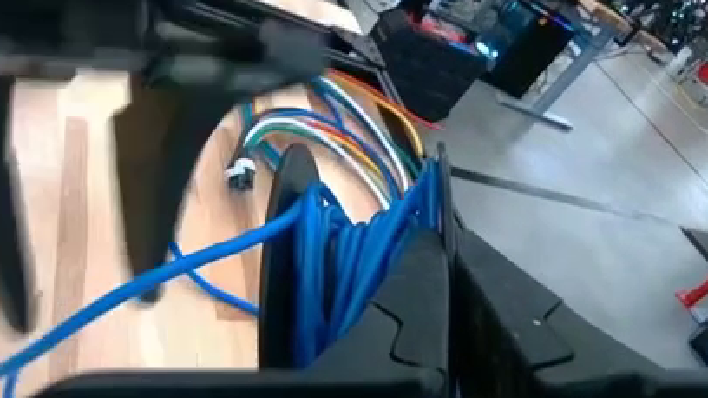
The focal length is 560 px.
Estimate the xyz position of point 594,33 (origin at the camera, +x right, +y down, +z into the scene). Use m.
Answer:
(1.337, -0.915, 2.967)

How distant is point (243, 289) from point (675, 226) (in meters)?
3.498

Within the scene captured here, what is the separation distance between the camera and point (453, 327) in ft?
0.281

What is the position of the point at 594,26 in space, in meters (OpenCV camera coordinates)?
(1.343, -0.958, 2.978)

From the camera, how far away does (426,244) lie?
9.5 cm

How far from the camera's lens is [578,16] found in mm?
3035

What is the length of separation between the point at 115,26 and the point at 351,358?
15.0 cm

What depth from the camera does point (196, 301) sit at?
0.348 metres

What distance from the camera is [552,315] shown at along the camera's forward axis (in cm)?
6.9

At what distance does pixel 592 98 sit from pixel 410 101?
2.442 metres

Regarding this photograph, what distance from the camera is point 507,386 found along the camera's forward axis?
65 millimetres

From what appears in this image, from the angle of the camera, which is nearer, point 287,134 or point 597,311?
point 287,134

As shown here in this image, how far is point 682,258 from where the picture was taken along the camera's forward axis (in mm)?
2945

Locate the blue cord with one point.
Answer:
(356,244)

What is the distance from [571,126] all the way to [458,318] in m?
3.729

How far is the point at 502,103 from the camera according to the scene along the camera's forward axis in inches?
123.59

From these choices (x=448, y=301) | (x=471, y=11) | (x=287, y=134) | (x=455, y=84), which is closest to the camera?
(x=448, y=301)

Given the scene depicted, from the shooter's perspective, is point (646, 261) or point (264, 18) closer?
point (264, 18)
